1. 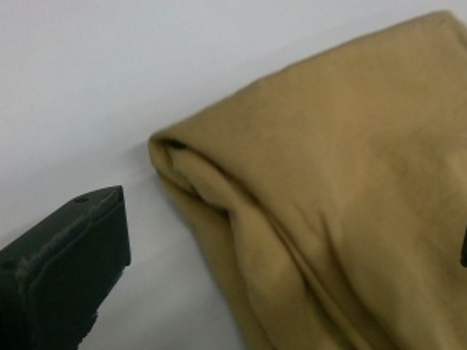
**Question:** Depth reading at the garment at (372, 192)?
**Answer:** 13.0cm

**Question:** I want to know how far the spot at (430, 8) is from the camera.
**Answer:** 21.2cm

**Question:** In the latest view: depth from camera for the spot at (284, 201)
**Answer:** 10.8cm

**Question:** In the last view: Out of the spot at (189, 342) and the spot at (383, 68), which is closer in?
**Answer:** the spot at (189, 342)

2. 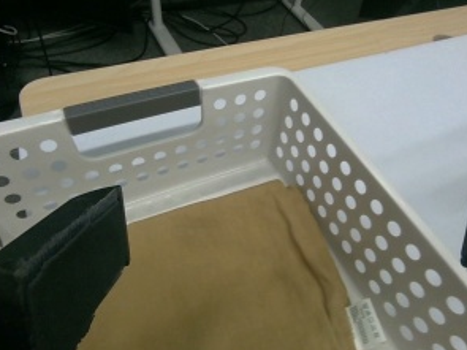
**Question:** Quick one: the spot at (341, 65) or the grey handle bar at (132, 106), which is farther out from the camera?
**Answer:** the spot at (341, 65)

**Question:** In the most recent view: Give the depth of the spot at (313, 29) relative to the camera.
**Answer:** 168.2cm

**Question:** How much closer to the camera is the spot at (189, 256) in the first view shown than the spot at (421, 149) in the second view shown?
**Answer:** 18.9cm

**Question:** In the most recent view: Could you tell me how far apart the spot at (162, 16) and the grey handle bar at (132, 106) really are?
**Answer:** 167.0cm

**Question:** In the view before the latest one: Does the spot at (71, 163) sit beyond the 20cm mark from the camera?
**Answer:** no

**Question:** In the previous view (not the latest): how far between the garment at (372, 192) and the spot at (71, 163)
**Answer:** 11.6cm

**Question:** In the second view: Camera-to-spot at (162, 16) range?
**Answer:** 168.4cm

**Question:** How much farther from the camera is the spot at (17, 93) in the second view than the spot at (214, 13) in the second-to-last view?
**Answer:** 102.3cm

